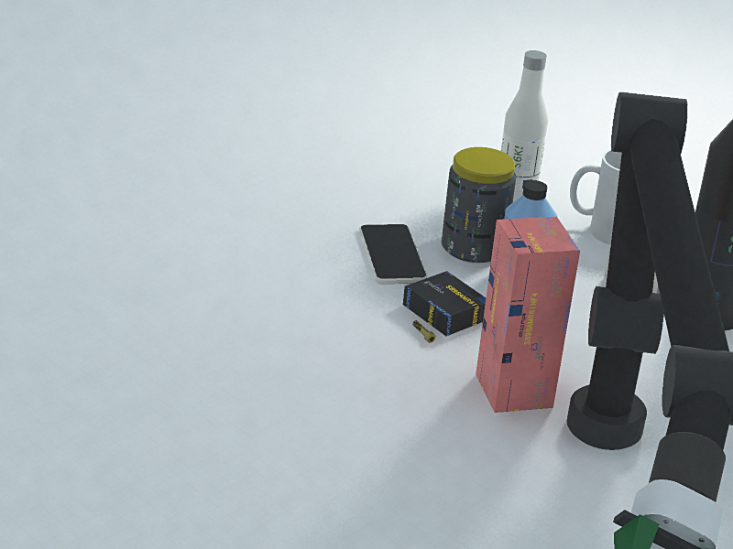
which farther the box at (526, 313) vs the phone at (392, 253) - the phone
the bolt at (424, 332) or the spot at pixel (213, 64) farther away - the spot at pixel (213, 64)
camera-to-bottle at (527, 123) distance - 2.01 meters
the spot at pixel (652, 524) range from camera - 1.20 meters
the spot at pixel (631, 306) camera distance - 1.55 meters
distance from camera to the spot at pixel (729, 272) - 1.81 meters
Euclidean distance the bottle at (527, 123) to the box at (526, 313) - 0.48 meters
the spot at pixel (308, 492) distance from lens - 1.53 meters
